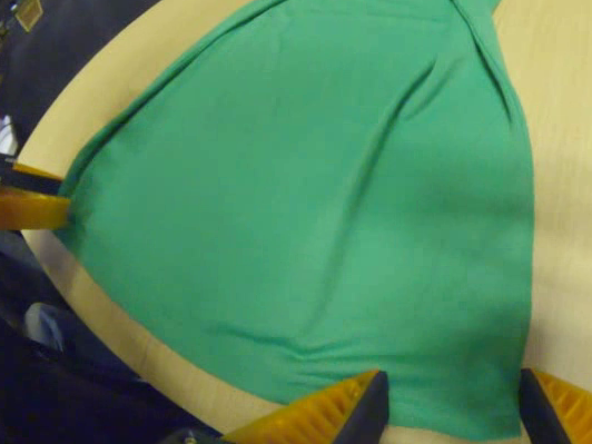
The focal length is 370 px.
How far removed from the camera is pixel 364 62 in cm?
21.8

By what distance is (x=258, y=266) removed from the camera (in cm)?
18.0

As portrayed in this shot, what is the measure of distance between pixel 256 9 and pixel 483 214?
0.327m

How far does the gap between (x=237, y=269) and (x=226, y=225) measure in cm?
3.0

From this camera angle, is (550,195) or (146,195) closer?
(550,195)

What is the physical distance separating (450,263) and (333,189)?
7.2cm

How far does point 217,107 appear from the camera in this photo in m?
0.251

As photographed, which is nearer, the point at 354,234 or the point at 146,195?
the point at 354,234

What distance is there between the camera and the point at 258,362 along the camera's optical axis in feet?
0.537

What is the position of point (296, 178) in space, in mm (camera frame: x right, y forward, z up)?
(0, 192, 26)

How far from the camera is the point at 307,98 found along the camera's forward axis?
0.219m

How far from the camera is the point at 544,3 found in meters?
0.199

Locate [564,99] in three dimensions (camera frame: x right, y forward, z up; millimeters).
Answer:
(146, 152, 86)

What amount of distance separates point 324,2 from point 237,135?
185 millimetres

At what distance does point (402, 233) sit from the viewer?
0.514 ft

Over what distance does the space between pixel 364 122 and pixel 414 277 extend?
0.335 feet

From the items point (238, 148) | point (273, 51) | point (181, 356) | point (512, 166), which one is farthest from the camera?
point (273, 51)

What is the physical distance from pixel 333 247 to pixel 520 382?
0.351 feet

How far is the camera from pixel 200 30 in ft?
1.182

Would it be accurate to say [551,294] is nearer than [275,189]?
Yes

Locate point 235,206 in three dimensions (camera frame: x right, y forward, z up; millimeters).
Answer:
(-35, 201, 10)

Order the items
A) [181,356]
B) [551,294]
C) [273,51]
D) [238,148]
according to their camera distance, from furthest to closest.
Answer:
[273,51], [238,148], [181,356], [551,294]

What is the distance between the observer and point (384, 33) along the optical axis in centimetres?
22.9
